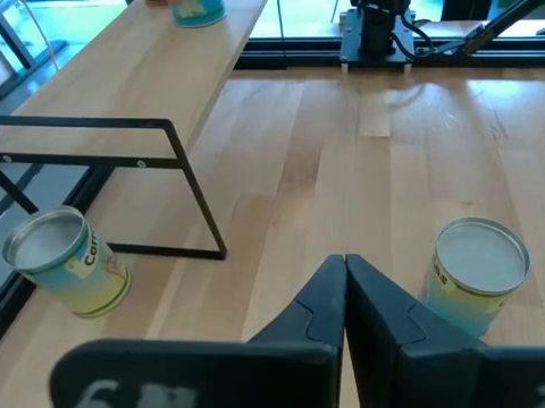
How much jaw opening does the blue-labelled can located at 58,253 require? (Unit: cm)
6.4

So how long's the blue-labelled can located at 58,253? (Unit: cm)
11.4

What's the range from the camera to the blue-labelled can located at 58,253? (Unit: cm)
32.0

